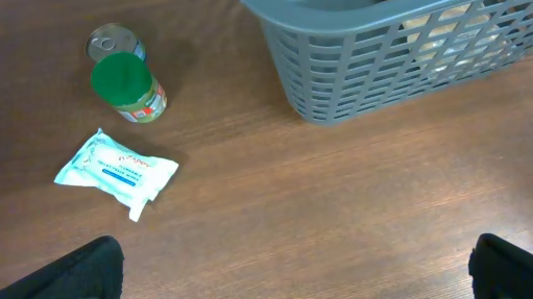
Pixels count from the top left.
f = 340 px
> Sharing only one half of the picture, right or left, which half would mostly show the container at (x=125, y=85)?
Left
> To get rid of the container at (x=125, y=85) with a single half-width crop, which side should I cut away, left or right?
Left
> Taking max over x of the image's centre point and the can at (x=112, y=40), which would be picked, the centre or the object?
The centre
